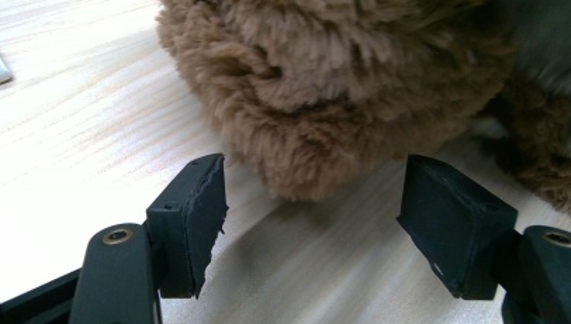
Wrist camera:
Let me know the depth of the surface at 170,82.
From the lens, the surface at 170,82 is about 16.5 centimeters away.
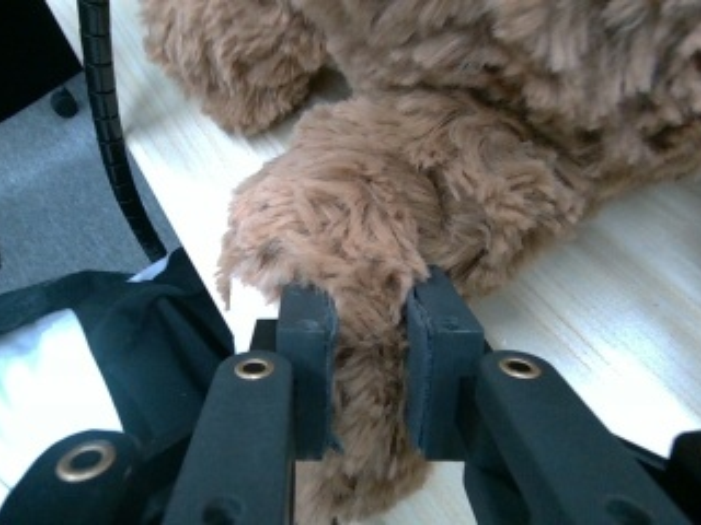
Let me know the depth of the surface at 395,488.
From the lens, the surface at 395,488 is about 9.3 centimeters away.
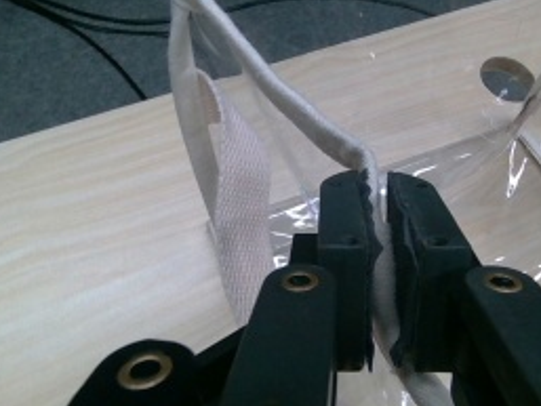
Let me know the depth of the surface at 447,232.
From the lens, the surface at 447,232 is about 8.0 centimeters away.
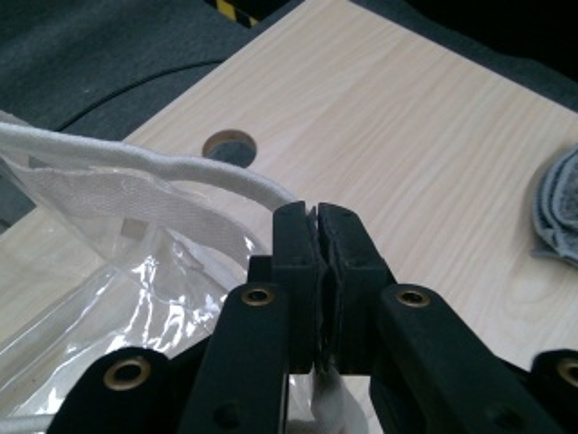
Let me know the depth of the surface at 94,109.
From the lens, the surface at 94,109 is about 121.6 centimeters away.
